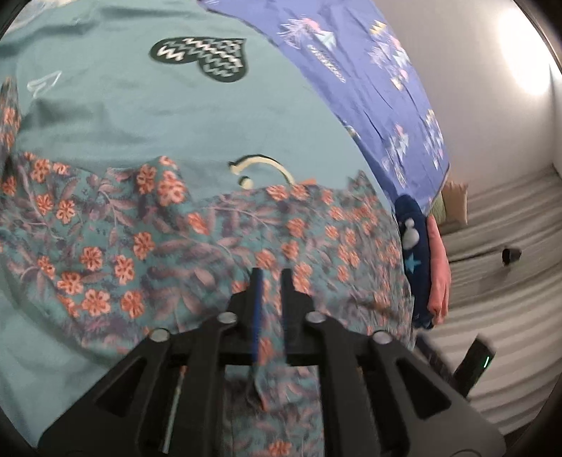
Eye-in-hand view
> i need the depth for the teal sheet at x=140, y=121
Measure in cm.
15.8
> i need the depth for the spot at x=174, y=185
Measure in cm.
12.0
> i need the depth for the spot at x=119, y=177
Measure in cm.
12.5
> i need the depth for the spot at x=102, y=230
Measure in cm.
10.8
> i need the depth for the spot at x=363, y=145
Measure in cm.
59.1
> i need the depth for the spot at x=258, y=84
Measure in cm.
26.2
